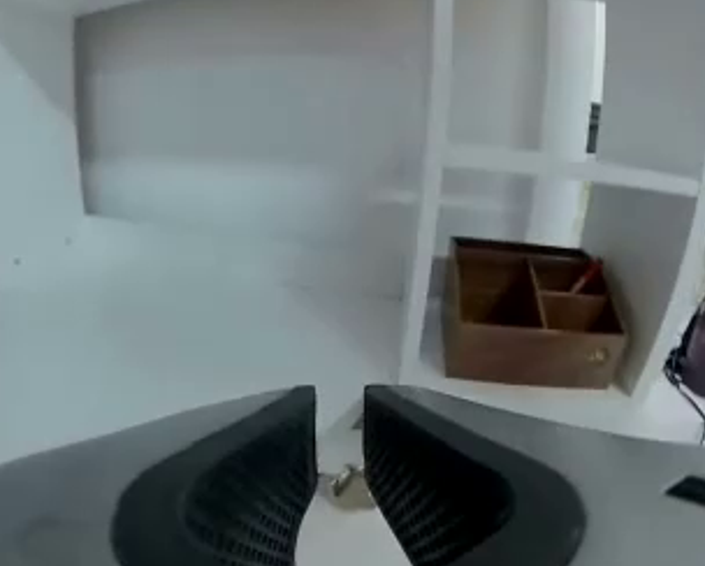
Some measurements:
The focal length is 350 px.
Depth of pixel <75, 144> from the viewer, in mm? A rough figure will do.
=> 557mm
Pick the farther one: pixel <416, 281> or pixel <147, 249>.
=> pixel <147, 249>
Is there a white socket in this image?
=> nope
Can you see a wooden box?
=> yep
